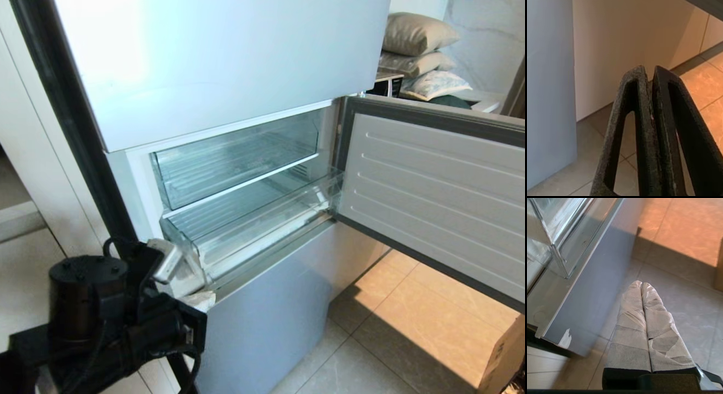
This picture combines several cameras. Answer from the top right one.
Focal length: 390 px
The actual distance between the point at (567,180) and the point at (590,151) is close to 0.125 metres.
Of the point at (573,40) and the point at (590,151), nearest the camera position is the point at (573,40).
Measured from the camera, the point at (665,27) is 1.229 metres away.
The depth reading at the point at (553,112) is 1.000 metres.
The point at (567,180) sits 1.196 metres from the camera.
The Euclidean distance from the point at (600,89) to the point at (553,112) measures 0.244 metres.
